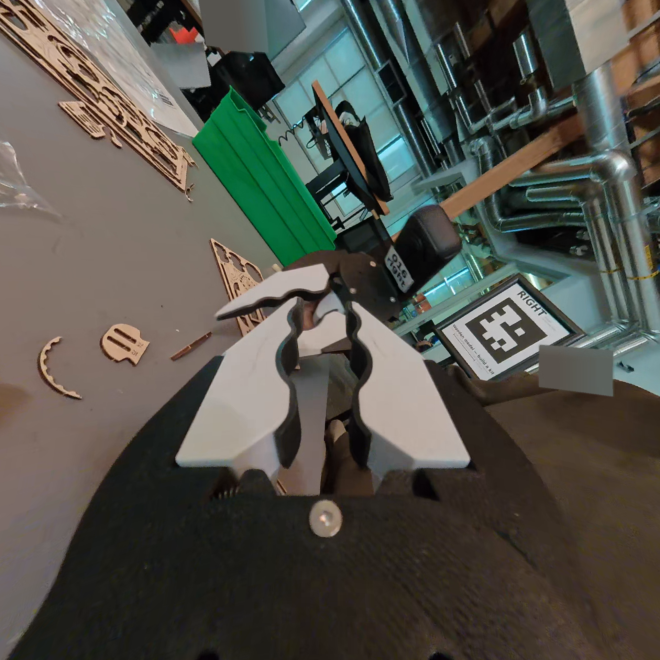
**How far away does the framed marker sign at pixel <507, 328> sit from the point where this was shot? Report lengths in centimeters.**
Along the camera's viewing axis, the framed marker sign at pixel <507, 328> is 82.2 centimetres out.

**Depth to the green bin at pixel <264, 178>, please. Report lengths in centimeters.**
In camera coordinates, the green bin at pixel <264, 178> has a depth of 45.5 centimetres.

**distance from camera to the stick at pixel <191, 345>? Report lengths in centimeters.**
The camera is separated from the stick at pixel <191, 345> by 20.7 centimetres.

